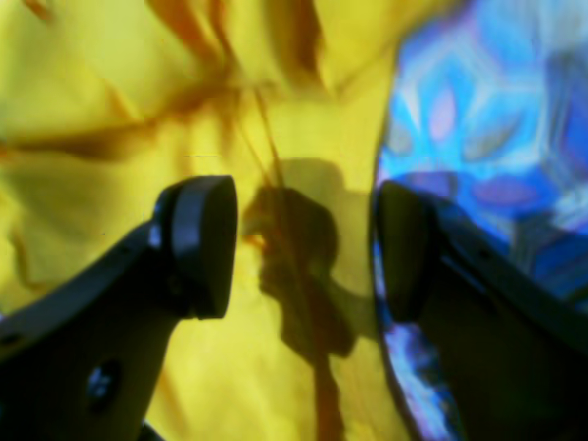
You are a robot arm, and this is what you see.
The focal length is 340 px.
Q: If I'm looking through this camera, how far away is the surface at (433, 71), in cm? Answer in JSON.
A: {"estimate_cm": 10.9}
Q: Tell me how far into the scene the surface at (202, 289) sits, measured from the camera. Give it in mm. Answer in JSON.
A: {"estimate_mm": 86}
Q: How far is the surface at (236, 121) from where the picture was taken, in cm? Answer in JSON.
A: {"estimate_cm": 14.5}
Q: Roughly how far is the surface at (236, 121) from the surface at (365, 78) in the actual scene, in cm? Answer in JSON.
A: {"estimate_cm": 5.7}
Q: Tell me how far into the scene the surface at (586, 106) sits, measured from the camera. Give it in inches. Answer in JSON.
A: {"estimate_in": 3.7}
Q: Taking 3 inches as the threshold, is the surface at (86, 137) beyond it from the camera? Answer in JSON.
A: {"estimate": true}
